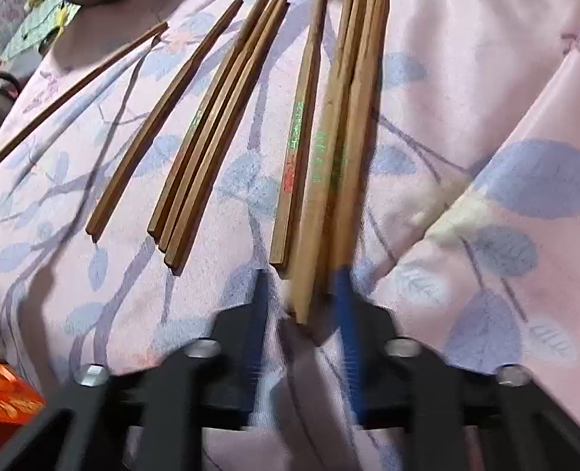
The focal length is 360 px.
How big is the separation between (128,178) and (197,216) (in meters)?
0.063

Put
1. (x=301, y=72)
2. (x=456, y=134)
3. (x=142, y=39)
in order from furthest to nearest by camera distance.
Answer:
(x=142, y=39), (x=301, y=72), (x=456, y=134)

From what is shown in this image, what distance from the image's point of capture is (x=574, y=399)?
0.274 feet

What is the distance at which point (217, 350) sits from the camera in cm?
8.3

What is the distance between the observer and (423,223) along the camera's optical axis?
13.1 cm

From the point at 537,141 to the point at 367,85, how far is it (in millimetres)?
86

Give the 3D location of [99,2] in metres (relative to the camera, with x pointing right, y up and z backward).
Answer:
(-0.246, 0.281, -0.340)

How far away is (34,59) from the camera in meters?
1.224

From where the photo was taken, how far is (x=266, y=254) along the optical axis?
0.150 metres

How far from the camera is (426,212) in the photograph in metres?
0.132

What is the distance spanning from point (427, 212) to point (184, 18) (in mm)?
256

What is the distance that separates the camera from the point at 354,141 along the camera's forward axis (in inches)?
6.06

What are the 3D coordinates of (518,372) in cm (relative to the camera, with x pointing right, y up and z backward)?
(5.2, -3.4, -6.8)

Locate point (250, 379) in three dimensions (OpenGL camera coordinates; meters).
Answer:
(-0.009, -0.034, -0.081)

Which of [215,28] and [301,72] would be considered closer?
[301,72]

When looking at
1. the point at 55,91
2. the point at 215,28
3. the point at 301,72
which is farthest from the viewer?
the point at 55,91

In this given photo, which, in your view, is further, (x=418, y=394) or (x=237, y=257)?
(x=237, y=257)

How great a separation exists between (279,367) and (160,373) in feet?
0.195

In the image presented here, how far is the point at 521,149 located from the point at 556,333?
7.6 cm

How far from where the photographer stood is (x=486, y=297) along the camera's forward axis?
11.2cm

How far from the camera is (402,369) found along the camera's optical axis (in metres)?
0.076

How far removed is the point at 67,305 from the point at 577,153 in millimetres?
261

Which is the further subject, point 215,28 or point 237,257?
point 215,28
